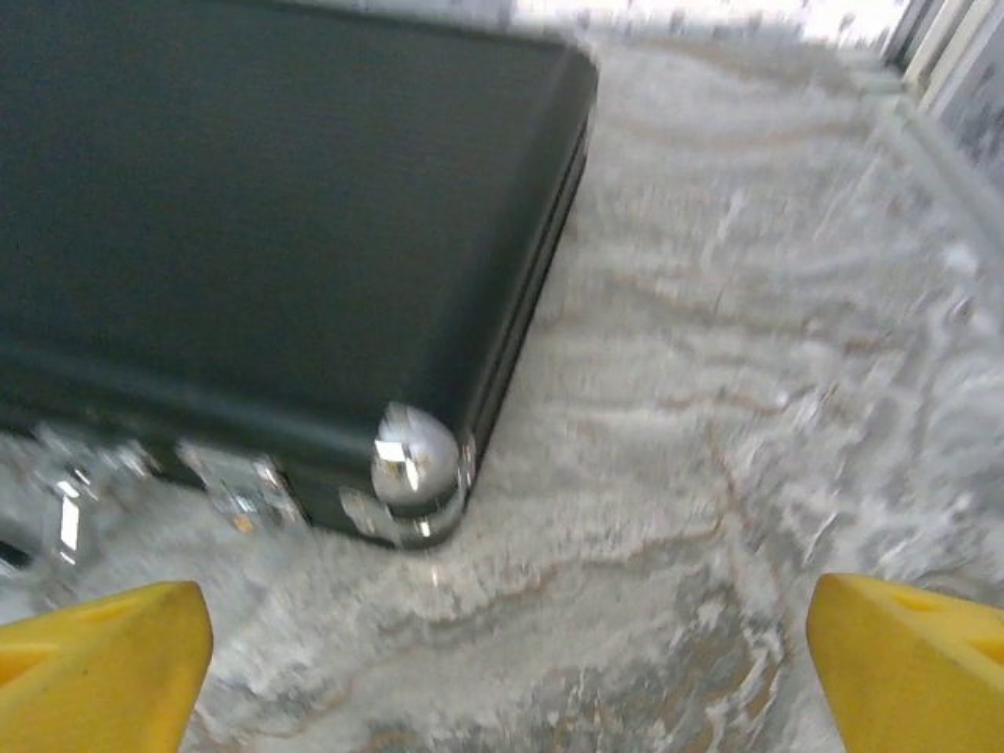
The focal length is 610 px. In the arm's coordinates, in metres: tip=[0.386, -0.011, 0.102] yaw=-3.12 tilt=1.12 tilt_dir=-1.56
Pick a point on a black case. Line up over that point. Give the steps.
Black case: at (267, 204)
Going straight down, the gripper lands at: (506, 717)
Gap right in the picture ~ -0.069 m
Gap up in the picture ~ 0.124 m
Picture right, in the arm's axes = (cos(yaw), sin(yaw)) = (cos(-3.12), sin(-3.12)) = (-1.000, -0.022)
Picture up, in the arm's axes = (-sin(yaw), cos(yaw)) = (0.022, -1.000)
Move = gap right * picture right + gap up * picture up = -0.069 * (-1.000, -0.022) + 0.124 * (0.022, -1.000) = (0.072, -0.122) m
Target = tip + move = (0.386, -0.011) + (0.072, -0.122) = (0.458, -0.133) m
Length of the move = sqrt(0.072**2 + (-0.122)**2) = 0.142 m
Lined up to begin with (within 0.02 m)? 0.142 >= 0.02, so no
